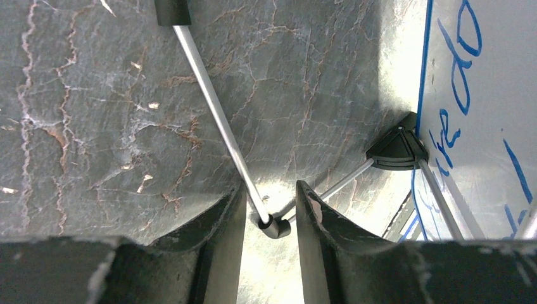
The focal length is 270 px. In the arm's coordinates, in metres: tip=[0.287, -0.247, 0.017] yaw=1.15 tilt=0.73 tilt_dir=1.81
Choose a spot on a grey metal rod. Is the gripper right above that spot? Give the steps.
Grey metal rod: at (182, 30)
Where the gripper would land: (258, 178)
Offset right in the image ≈ -0.034 m
Offset up in the image ≈ 0.079 m
Image right, in the arm's axes = (cos(yaw), sin(yaw)) = (cos(1.15), sin(1.15)) = (0.408, 0.913)
Image up, in the arm's axes = (-sin(yaw), cos(yaw)) = (-0.913, 0.408)
Move = offset right × image right + offset up × image up = -0.034 × (0.408, 0.913) + 0.079 × (-0.913, 0.408) = (-0.086, 0.001) m
Goal = tip + move = (0.287, -0.247) + (-0.086, 0.001) = (0.201, -0.246) m
Length of the move = √((-0.086)² + 0.001²) = 0.086 m
Lined up (within 0.02 m)? 0.086 ≥ 0.02, so no
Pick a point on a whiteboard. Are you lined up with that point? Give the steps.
Whiteboard: at (476, 128)
Where the gripper would land: (258, 178)
Offset right in the image ≈ 0.085 m
Offset up in the image ≈ 0.033 m
Image right, in the arm's axes = (cos(yaw), sin(yaw)) = (cos(1.15), sin(1.15)) = (0.408, 0.913)
Image up, in the arm's axes = (-sin(yaw), cos(yaw)) = (-0.913, 0.408)
Move = offset right × image right + offset up × image up = 0.085 × (0.408, 0.913) + 0.033 × (-0.913, 0.408) = (0.005, 0.091) m
Goal = tip + move = (0.287, -0.247) + (0.005, 0.091) = (0.292, -0.156) m
Length of the move = √(0.005² + 0.091²) = 0.091 m
Lined up (within 0.02 m)? 0.091 ≥ 0.02, so no
